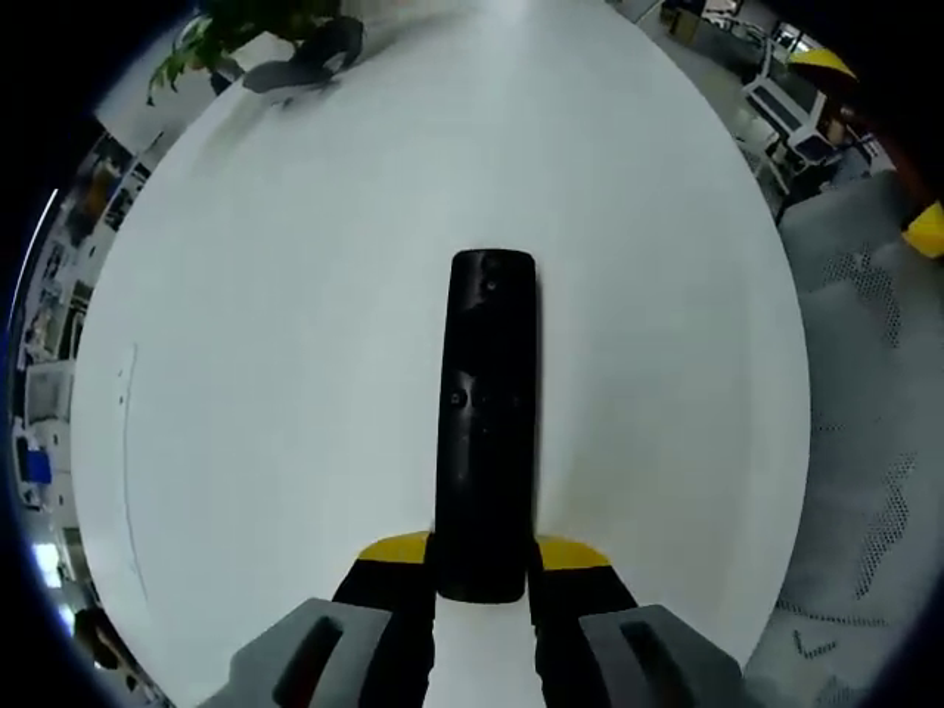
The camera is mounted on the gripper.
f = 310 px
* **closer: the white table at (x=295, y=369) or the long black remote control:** long black remote control
